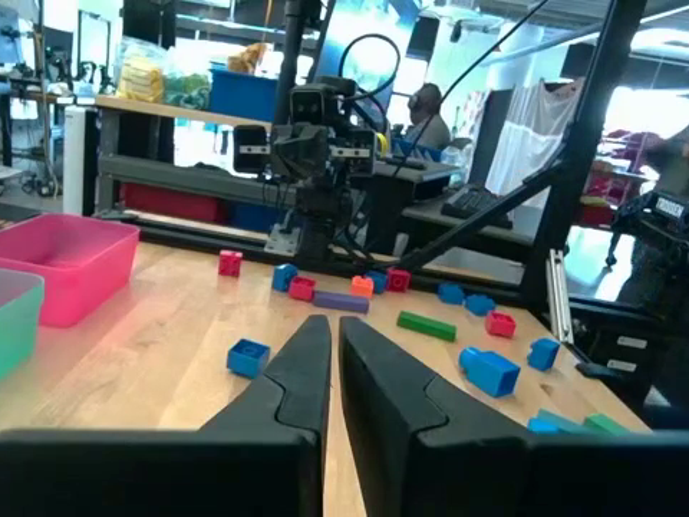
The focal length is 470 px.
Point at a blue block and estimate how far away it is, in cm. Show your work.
Location: (249, 354)
Edges: (242, 375), (252, 342)
Apparent size = √((252 - 242)² + (375 - 342)²) = 34 px
Physical size ≈ 3.4 cm
Distance from the camera = focal length × physical size / apparent size = 470 × 3.4 / 34 = 47.0 cm
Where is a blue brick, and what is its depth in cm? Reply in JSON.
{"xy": [546, 346], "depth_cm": 55.1}
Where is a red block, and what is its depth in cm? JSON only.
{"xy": [501, 323], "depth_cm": 62.6}
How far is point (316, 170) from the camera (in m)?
0.55
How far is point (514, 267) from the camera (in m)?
1.06
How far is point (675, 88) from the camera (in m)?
4.09
